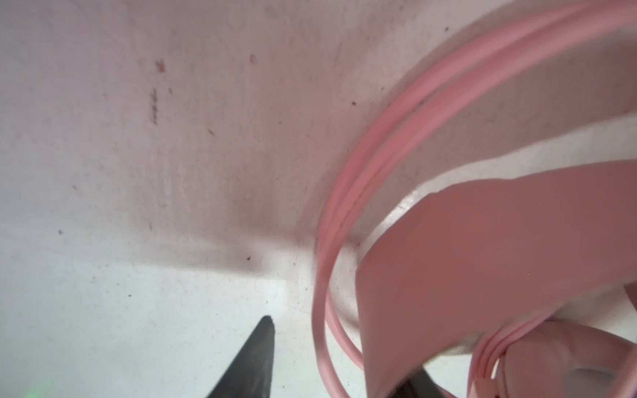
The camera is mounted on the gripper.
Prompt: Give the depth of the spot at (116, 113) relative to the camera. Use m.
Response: 0.074 meters

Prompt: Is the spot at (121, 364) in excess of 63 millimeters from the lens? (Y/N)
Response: Y

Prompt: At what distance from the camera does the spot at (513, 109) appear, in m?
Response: 0.084 meters

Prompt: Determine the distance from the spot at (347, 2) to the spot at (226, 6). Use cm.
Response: 3.3 centimeters

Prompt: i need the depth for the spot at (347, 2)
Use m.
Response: 0.066 meters

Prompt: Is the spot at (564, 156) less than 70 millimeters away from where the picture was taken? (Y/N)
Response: N

